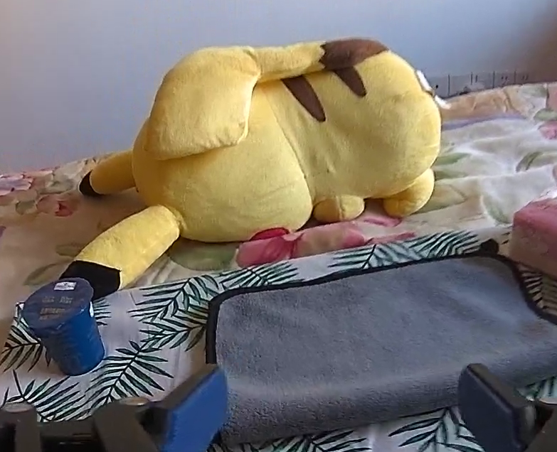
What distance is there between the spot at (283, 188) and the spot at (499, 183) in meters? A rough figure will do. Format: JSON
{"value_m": 0.31}
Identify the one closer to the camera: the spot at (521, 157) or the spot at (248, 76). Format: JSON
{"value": "spot at (248, 76)"}
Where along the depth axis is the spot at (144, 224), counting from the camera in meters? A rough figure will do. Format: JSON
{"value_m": 0.58}
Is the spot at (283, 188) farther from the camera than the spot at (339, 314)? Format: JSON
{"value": true}
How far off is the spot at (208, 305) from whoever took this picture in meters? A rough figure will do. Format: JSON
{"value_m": 0.48}
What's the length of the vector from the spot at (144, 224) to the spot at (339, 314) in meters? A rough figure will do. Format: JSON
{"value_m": 0.25}
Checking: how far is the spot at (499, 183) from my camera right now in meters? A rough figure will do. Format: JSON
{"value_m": 0.69}
